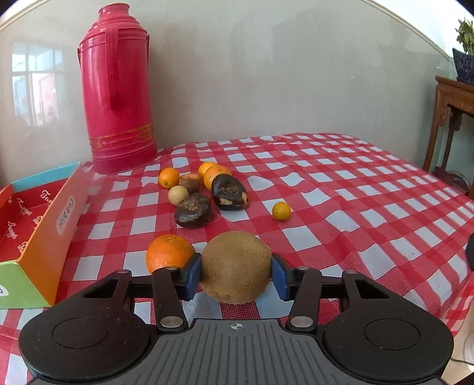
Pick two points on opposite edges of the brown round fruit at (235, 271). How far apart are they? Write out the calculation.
Physical span ≈ 4.8 cm
Edges: (234, 304), (238, 230)
Span in pixels = √((238 − 234)² + (304 − 230)²) = 74 px
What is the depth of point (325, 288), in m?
0.089
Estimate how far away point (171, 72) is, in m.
0.441
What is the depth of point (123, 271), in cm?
9.2
